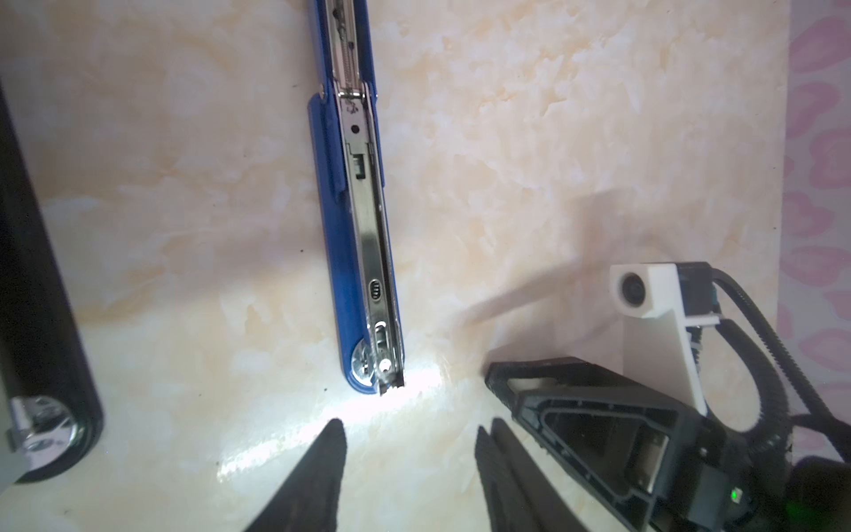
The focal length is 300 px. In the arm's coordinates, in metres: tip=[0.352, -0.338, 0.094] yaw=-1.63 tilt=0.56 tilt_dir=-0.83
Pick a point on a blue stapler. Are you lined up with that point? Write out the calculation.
Blue stapler: pixel (364, 258)
Spot straight below the gripper: (356, 355)
Offset right in the picture ≈ 0.000 m
Offset up in the picture ≈ 0.050 m
Picture right, in the arm's axes = (cos(yaw), sin(yaw)) = (cos(-1.63), sin(-1.63)) = (-0.059, -0.998)
Picture up, in the arm's axes = (-sin(yaw), cos(yaw)) = (0.998, -0.059)
Move = offset right × picture right + offset up × picture up = 0.000 × (-0.059, -0.998) + 0.050 × (0.998, -0.059) = (0.050, -0.003) m
Goal = tip + move = (0.352, -0.338) + (0.050, -0.003) = (0.402, -0.341) m
Distance to move = √(0.050² + (-0.003)²) = 0.050 m
Lined up (within 0.02 m)? 0.050 ≥ 0.02, so no
